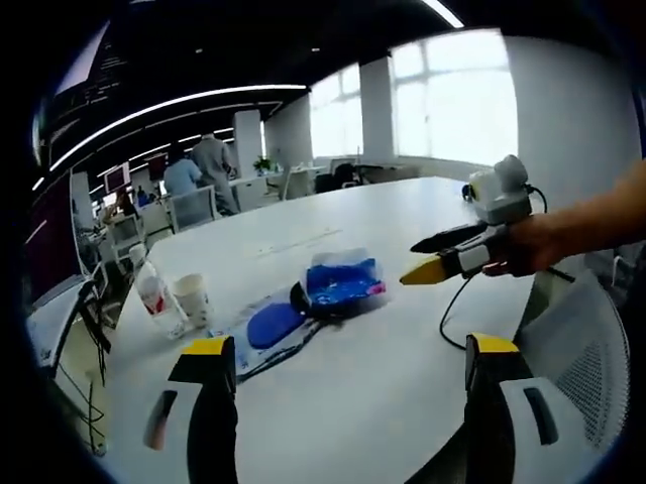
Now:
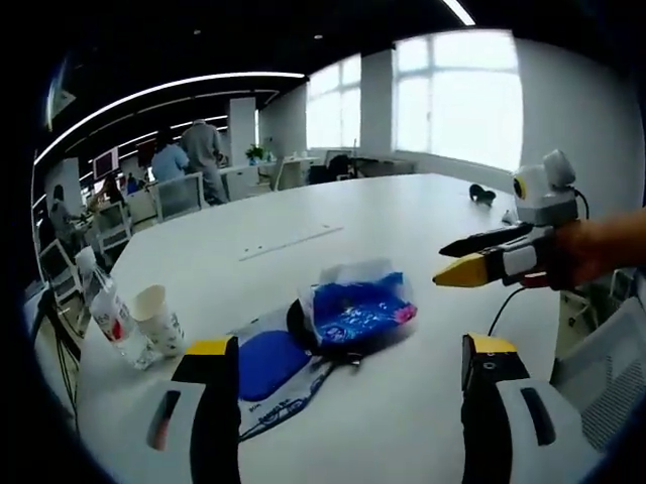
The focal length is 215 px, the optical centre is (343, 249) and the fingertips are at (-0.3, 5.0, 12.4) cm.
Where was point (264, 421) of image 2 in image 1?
[269, 360]
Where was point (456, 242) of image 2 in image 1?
[423, 240]
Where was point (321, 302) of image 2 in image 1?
[312, 278]
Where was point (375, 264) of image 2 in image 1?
[355, 252]
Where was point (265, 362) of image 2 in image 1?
[272, 322]
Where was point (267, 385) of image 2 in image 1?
[272, 338]
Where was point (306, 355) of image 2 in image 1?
[301, 315]
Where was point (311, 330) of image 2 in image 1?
[305, 298]
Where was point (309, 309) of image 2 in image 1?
[304, 284]
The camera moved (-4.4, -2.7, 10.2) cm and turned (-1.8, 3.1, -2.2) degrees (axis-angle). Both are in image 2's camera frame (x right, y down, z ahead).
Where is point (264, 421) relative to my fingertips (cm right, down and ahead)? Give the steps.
In image 1: (269, 360)
Lens distortion: too large to triangulate
Depth ~ 14.7 cm
Right of the camera ~ -7.7 cm
Down from the camera ~ 16.7 cm
Offset = (right, down, depth) - fingertips = (-7.7, 16.7, 14.7) - (-0.3, 5.0, 12.4) = (-7.4, 11.7, 2.3) cm
Between the fingers? no
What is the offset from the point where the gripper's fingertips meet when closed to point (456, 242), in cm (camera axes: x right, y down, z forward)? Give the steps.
In image 1: (423, 240)
Lens distortion: too large to triangulate
Depth ~ 26.3 cm
Right of the camera ~ 15.3 cm
Down from the camera ~ -1.0 cm
Offset = (right, down, depth) - fingertips = (15.3, -1.0, 26.3) - (-0.3, 5.0, 12.4) = (15.6, -6.0, 13.9) cm
Between the fingers? no
